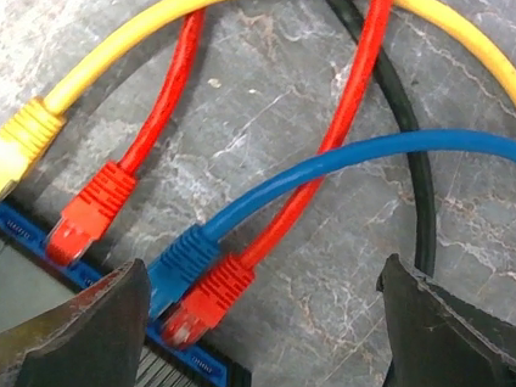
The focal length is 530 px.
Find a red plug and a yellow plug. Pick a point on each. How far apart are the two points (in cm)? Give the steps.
Red plug: at (93, 209), depth ~ 15.5 cm
Yellow plug: at (17, 144), depth ~ 14.8 cm
Gap across the image ~ 2.7 cm
Depth gap = 15.5 - 14.8 = 0.7 cm
Total distance = sqrt(gap across the image**2 + depth gap**2) = sqrt(2.7**2 + 0.7**2) = 2.8 cm
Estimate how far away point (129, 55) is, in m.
0.159
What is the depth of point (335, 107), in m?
0.165
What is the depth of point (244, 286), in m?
0.165
